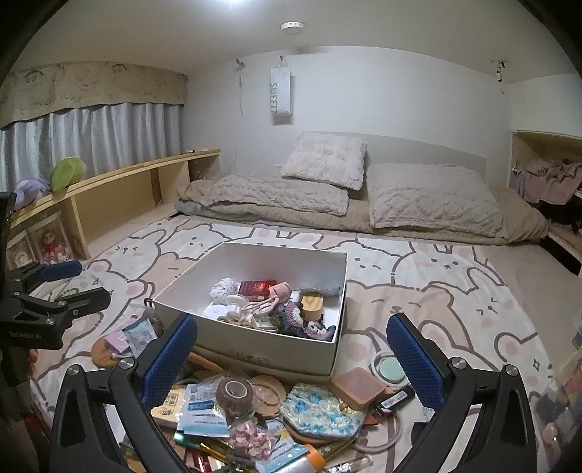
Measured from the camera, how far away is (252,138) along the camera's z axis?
49.68 inches

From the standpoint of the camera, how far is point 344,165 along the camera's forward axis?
98.1 centimetres

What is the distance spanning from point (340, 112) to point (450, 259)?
0.95 metres

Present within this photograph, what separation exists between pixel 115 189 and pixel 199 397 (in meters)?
1.13

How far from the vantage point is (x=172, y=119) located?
1.19 meters

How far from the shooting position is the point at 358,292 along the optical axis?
532 mm

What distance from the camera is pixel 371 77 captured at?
3.013 ft

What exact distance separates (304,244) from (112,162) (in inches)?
43.20

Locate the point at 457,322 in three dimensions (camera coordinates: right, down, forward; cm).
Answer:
(37.6, 16.6, 39.2)

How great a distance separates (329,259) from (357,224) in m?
0.45

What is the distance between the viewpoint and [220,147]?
1.33 meters

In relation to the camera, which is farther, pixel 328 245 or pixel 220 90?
pixel 220 90

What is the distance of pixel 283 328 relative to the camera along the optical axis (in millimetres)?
378

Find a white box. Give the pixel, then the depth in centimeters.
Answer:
(255, 349), 29.1 centimeters

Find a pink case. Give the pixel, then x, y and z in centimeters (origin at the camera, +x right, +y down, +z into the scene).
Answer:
(358, 386), at (9.2, 19.1, 26.5)

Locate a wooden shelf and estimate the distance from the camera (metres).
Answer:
(120,189), 0.893 metres

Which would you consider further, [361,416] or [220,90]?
[220,90]

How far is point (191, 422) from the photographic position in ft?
0.66

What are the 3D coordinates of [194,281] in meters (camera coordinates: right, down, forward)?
(-0.211, 0.065, 0.444)

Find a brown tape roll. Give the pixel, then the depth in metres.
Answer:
(235, 391), 0.242 metres

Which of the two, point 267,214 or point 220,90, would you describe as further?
point 220,90

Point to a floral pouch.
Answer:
(320, 409)
